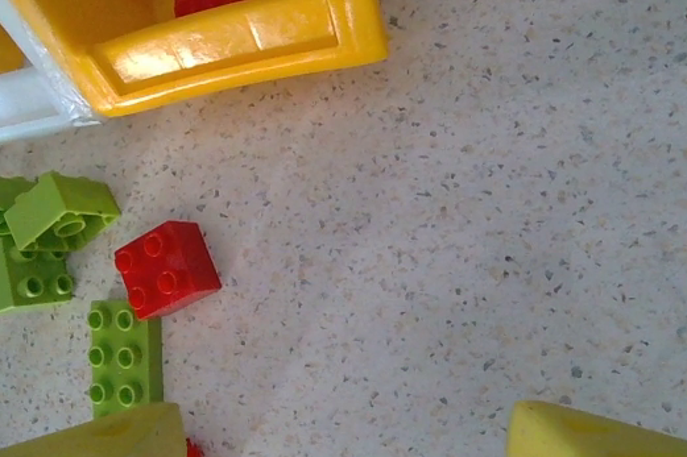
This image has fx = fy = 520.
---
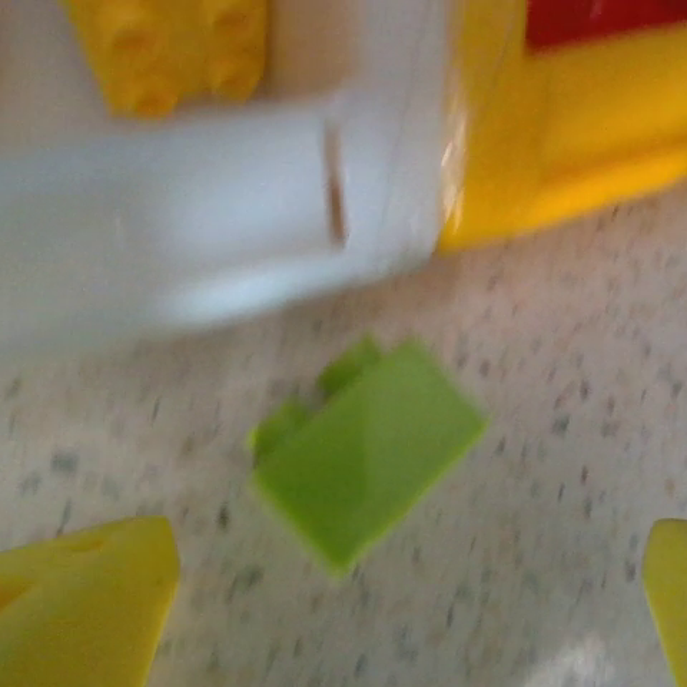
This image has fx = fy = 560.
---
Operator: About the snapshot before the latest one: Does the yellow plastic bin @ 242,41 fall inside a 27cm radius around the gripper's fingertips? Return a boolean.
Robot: True
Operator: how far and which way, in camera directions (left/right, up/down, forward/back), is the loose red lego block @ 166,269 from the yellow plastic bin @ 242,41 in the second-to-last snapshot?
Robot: Left 3.6cm, down 8.0cm, forward 3.0cm.
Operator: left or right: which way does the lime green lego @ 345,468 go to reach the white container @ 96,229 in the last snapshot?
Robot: Left.
